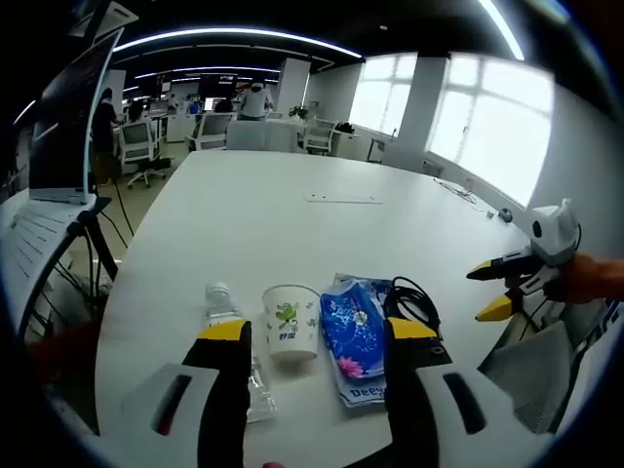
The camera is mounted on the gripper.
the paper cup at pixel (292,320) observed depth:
7.9 in.
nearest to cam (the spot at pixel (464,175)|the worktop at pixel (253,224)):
The worktop at pixel (253,224).
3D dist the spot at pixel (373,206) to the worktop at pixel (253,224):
15.9 in.
